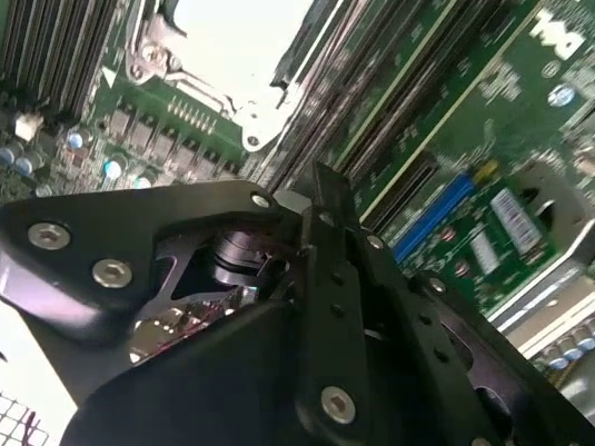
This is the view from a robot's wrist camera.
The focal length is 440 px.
[request] What's the depth to the processor socket at (239, 26)? In cm, please. Format: JSON
[reply] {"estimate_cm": 16.1}
[request] Find the distance between the processor socket at (239, 26) and point (446, 140). In cm, please. Format: JSON
[reply] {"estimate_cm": 9.5}
[request] In this picture, how far from the camera is point (446, 140)? In cm, please. Format: JSON
[reply] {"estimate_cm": 18.5}
[request] Between point (178, 109) and point (583, 430), how far is it? In cm, please. Format: JSON
[reply] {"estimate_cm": 17.3}
[request] Point (53, 192) and point (533, 1): which one is nearer to the camera? Format: JSON
[reply] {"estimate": "point (533, 1)"}
[request] Report the point-to-point distance between point (53, 192) and point (96, 125). In cm, please. Format: JSON
[reply] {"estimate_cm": 4.9}
